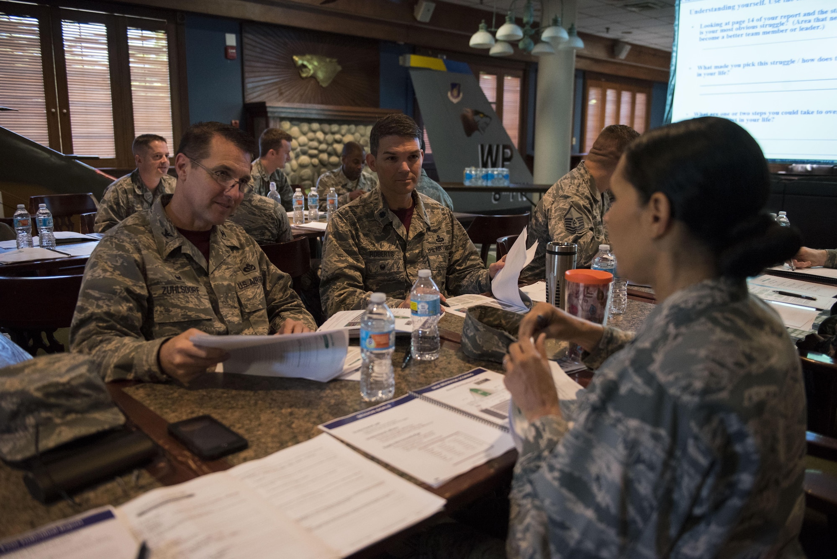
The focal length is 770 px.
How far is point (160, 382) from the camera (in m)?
1.53
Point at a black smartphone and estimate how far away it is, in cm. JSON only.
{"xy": [206, 437], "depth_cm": 128.2}
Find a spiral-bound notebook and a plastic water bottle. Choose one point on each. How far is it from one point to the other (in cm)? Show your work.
Spiral-bound notebook: pixel (435, 427), depth ≈ 135.3 cm
Plastic water bottle: pixel (377, 350), depth ≈ 147.3 cm
Offset across the image ≈ 16.4 cm
Depth offset = 147.3 - 135.3 = 12.0 cm
Distance = √(offset across the image² + depth offset²) = √(16.4² + 12.0²) = 20.3 cm
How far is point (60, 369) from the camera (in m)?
1.24
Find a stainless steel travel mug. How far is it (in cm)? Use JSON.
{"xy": [557, 269], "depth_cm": 197.7}
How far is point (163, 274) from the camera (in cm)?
175.5
